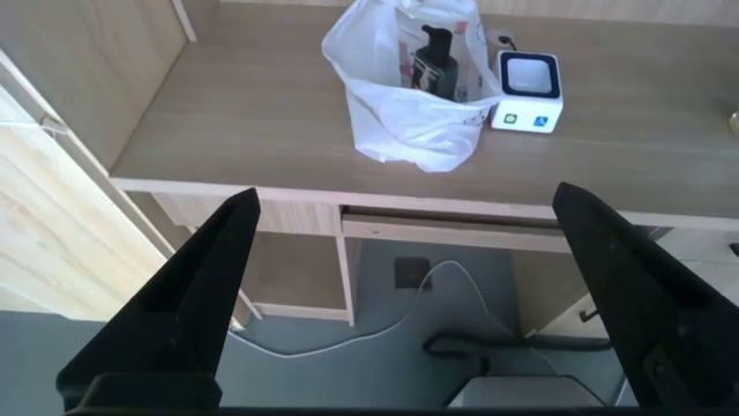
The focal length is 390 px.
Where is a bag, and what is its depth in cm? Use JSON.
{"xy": [417, 127], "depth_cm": 48.0}
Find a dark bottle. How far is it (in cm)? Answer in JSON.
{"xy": [434, 65], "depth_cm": 51.0}
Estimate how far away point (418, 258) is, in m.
1.22
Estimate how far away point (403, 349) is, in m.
1.07
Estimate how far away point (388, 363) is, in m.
1.05
